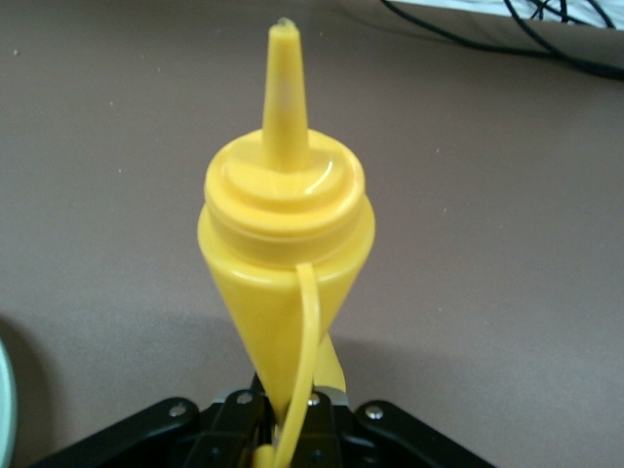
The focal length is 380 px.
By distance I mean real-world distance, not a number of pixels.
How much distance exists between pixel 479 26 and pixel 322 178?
0.36m

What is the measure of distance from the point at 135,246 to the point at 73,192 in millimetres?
67

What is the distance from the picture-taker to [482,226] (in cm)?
26.0

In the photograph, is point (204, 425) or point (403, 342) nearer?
point (204, 425)

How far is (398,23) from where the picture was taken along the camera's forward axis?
360mm

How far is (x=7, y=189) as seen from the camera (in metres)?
0.26

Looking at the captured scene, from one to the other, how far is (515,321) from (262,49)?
0.981 feet

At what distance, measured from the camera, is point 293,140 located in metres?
0.09

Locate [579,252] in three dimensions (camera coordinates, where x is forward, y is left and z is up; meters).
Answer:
(0.253, -0.180, -0.011)

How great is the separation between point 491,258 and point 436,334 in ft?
0.22

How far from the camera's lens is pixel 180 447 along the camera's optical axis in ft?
0.34

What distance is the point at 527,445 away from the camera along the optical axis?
0.20m

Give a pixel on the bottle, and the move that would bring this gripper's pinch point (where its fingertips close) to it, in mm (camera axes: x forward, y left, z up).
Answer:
(286, 263), offset (-69, -4, 53)

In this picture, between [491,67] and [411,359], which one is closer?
[411,359]

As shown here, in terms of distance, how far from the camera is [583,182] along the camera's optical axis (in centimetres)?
28.0

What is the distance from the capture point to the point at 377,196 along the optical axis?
269mm

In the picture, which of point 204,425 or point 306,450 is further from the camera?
point 204,425

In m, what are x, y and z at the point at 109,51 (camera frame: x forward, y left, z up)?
(0.333, 0.182, 0.164)
